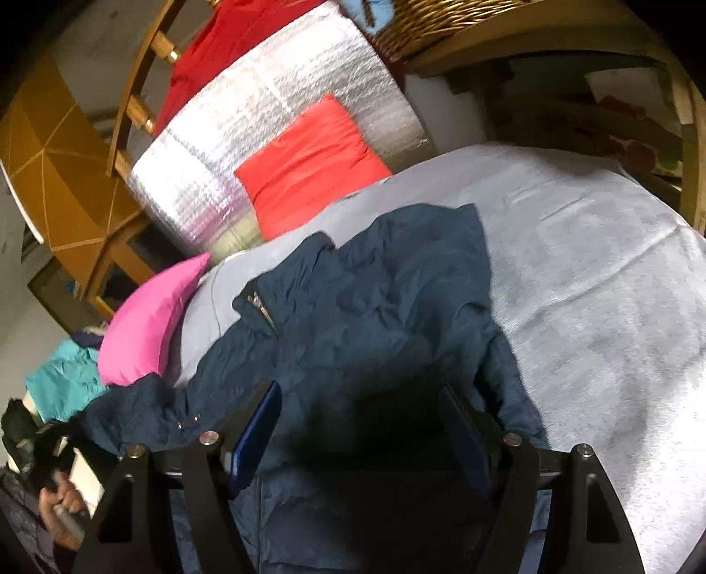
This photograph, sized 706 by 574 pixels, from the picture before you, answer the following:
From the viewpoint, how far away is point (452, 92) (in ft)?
2.062

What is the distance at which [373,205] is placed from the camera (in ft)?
1.633

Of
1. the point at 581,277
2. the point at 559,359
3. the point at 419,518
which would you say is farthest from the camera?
the point at 581,277

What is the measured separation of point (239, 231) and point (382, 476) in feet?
3.284

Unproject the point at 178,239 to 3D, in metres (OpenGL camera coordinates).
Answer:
(-0.719, 0.290, -0.893)

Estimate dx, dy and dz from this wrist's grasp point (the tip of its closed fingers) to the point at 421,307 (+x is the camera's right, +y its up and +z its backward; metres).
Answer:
(0.043, 0.039, -0.058)

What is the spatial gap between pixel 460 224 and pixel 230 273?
547mm

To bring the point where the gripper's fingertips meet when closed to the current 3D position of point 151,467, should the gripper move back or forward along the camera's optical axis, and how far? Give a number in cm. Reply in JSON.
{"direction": "back", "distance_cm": 7.4}

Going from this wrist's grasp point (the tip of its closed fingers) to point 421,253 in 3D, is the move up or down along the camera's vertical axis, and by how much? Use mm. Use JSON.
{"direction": "up", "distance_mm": 85}

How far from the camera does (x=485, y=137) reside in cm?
73.6

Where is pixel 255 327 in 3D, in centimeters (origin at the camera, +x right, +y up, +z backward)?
(-14.1, -2.3, -35.7)

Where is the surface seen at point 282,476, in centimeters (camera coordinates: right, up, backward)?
(-6.1, -13.3, -18.5)

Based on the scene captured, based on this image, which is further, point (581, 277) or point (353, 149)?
point (353, 149)

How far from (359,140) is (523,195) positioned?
0.522 metres

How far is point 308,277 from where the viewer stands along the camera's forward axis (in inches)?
13.59

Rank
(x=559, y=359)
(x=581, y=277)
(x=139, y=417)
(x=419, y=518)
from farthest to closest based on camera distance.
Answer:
(x=139, y=417) → (x=581, y=277) → (x=559, y=359) → (x=419, y=518)

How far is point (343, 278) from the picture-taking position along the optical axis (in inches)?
12.22

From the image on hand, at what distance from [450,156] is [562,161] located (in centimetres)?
26.1

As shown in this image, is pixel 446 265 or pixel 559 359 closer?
pixel 559 359

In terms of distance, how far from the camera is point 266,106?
0.639 m

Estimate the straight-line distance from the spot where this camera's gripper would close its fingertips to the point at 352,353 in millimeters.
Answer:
64

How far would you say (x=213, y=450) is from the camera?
66 millimetres

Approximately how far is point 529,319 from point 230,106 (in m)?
0.955

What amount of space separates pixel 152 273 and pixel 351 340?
3.204 ft

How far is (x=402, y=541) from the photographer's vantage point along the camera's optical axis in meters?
0.110

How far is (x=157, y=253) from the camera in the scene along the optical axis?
0.839m

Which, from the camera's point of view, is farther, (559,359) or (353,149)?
(353,149)
